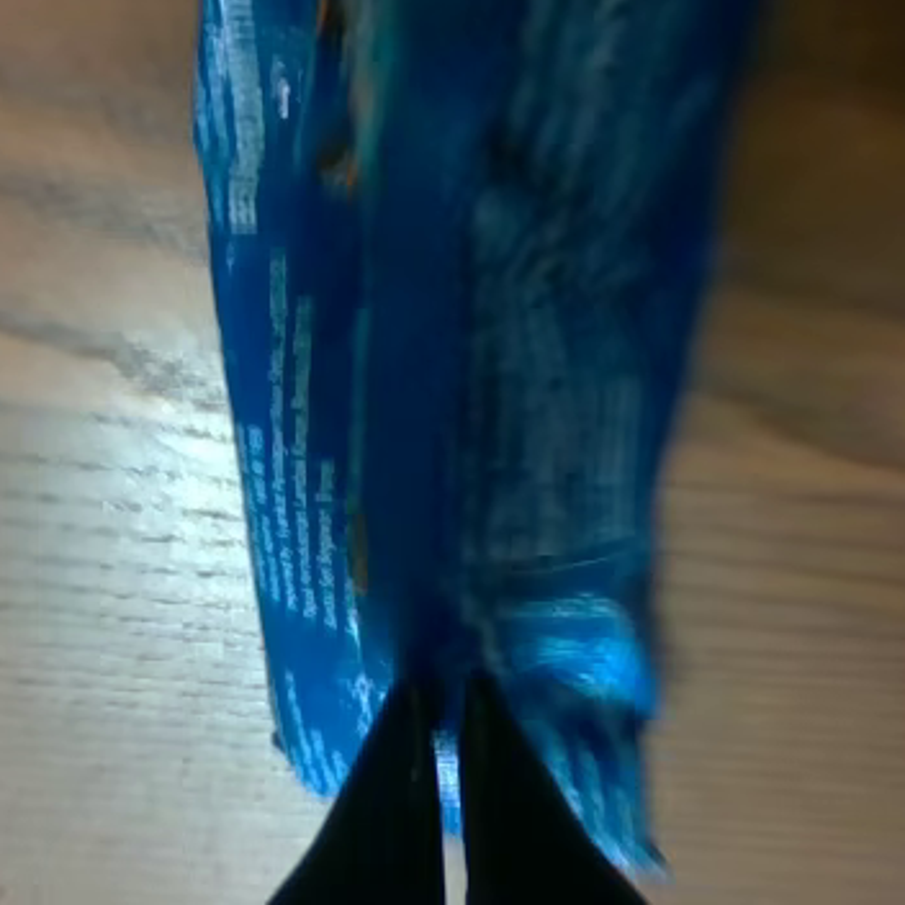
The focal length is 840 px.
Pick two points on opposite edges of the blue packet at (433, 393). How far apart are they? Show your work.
Physical span: about 6.0 cm
Edges: (224, 369), (671, 421)
Span in the image = sqrt((671 - 224)^2 + (421 - 369)^2) = 450 px
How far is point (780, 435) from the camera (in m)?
0.117
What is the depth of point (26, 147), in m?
0.100
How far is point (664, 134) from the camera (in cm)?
9.8
